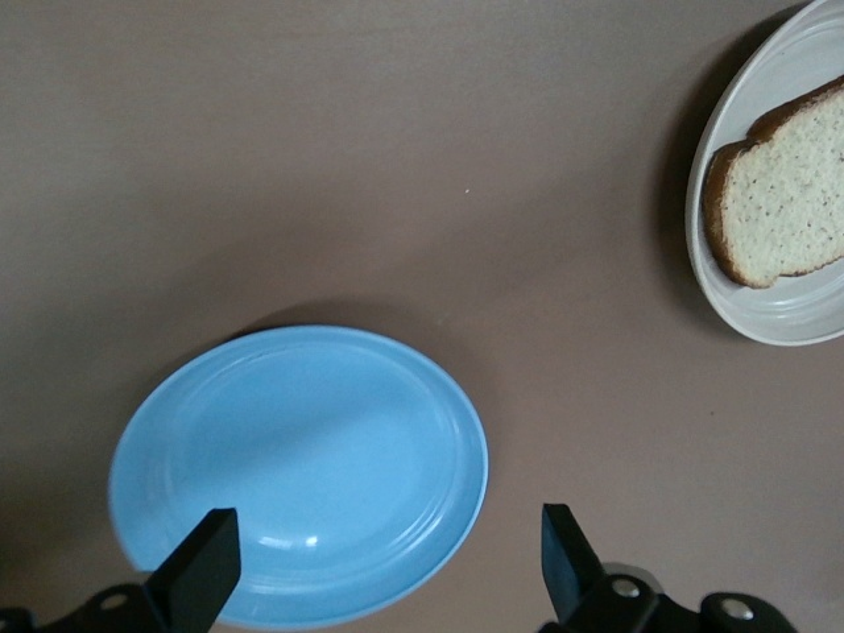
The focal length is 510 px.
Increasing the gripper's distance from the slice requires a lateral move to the left.
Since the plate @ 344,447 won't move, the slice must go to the left in the image to meet it.
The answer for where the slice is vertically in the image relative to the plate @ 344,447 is up.
